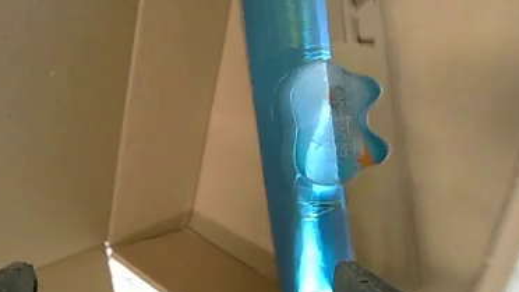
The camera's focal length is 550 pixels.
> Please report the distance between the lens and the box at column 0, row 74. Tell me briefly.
Somewhere near 219 millimetres.
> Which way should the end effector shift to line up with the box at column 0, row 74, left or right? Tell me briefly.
Pretty sure it's left.
